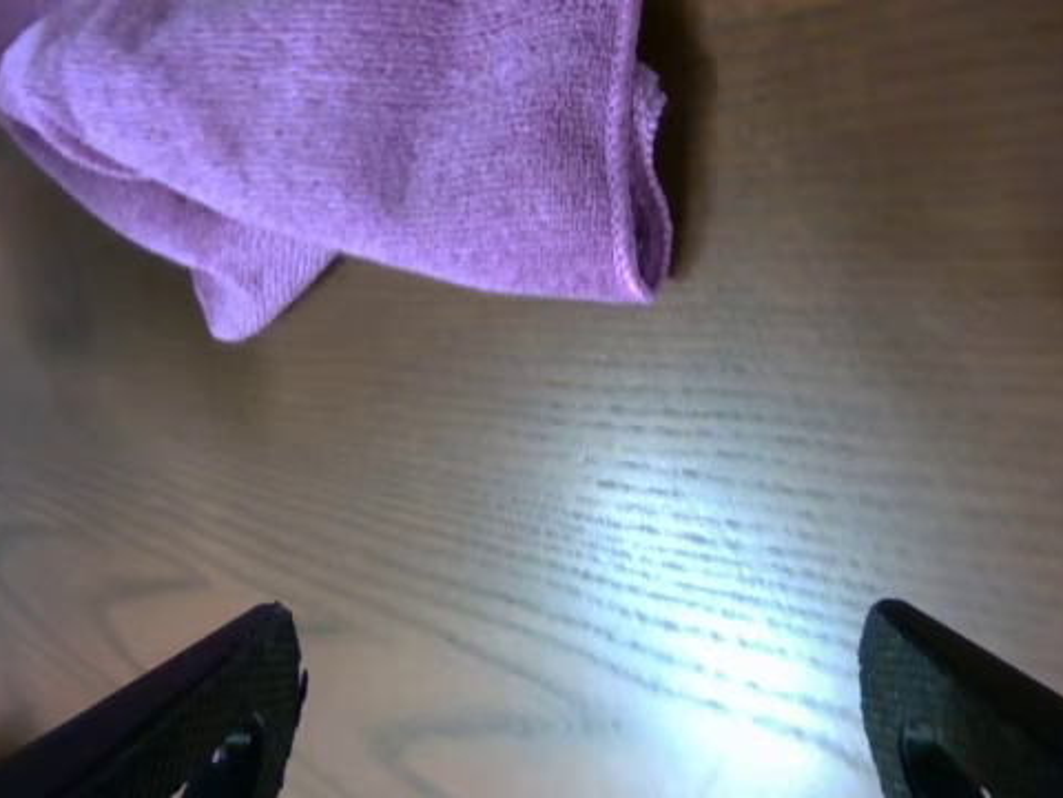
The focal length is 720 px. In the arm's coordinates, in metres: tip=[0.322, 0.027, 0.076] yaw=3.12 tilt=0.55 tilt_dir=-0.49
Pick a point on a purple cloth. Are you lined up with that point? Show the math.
Purple cloth: at (415, 134)
Where the gripper would land: (747, 482)
Gap right in the image ~ -0.072 m
Gap up in the image ~ 0.079 m
Image right, in the arm's axes = (cos(yaw), sin(yaw)) = (cos(3.12), sin(3.12)) = (-1.000, 0.022)
Image up, in the arm's axes = (-sin(yaw), cos(yaw)) = (-0.022, -1.000)
Move = gap right * image right + gap up * image up = -0.072 * (-1.000, 0.022) + 0.079 * (-0.022, -1.000) = (0.070, -0.081) m
Target = tip + move = (0.322, 0.027) + (0.070, -0.081) = (0.392, -0.054) m
Distance to move = sqrt(0.070**2 + (-0.081)**2) = 0.107 m
Lined up (within 0.02 m)? 0.107 >= 0.02, so no
